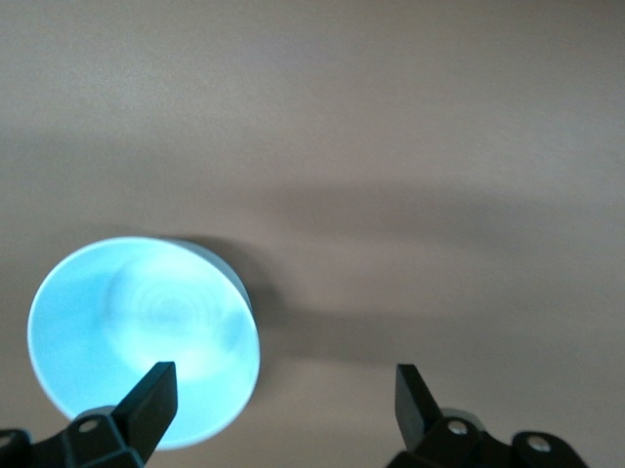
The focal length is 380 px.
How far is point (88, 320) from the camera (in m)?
0.217
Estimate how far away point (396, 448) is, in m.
0.256
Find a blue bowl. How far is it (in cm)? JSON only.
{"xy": [127, 304], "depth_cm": 22.7}
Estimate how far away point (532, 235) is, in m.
0.224
